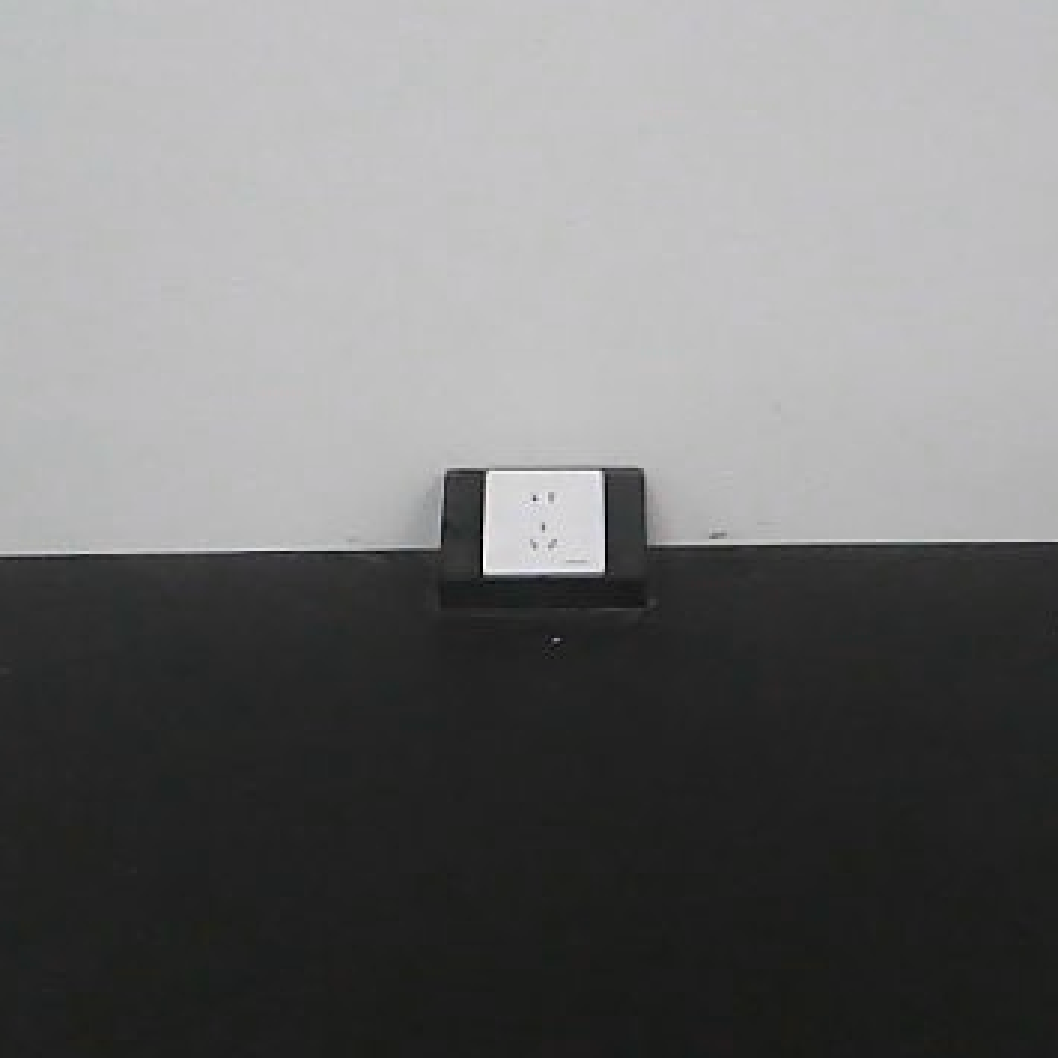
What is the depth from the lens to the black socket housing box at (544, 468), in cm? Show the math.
Opposite edges: (445, 469), (642, 466)
Actual span ≈ 14.5 cm
Span in pixels = sqrt((642 - 445)^2 + (469 - 466)^2) = 197 px
Focal length ≈ 1470 px
Depth = focal length * actual span / span in pixels = 1470 * 14.5 / 197 = 108.2 cm
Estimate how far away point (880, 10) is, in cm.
95.7
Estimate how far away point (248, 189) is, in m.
0.99
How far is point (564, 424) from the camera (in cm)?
107.2
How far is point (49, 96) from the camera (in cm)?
96.5
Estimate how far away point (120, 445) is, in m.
1.07
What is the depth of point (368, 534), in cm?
109.9
